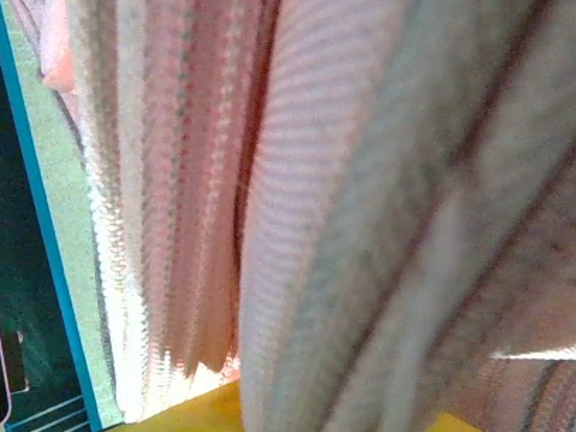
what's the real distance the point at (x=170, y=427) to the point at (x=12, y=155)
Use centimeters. 68.6
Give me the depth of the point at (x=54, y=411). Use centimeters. 70.9
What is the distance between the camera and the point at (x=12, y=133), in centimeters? 66.8
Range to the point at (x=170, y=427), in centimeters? 7.2
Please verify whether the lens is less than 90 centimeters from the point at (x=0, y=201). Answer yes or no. Yes
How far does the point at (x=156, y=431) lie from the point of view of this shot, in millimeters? 71
